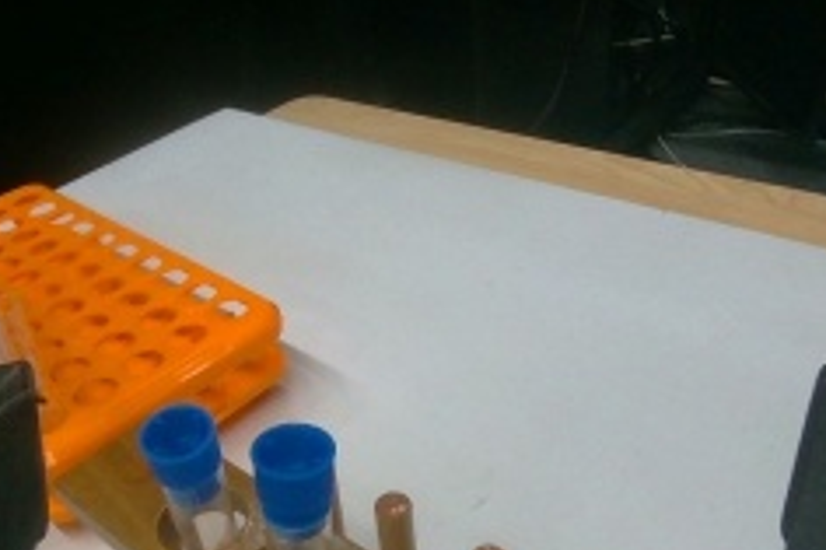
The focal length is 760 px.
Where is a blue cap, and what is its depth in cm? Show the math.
Position in the image: (292, 446)
Endpoints: (294, 425), (294, 537)
Apparent span = 537 - 425 = 112 px
True span ~ 2.1 cm
Distance = focal length * true span / apparent span = 760 * 2.1 / 112 = 14.2 cm
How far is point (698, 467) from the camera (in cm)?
28.8
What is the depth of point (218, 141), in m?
0.617
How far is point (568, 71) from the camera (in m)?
1.531
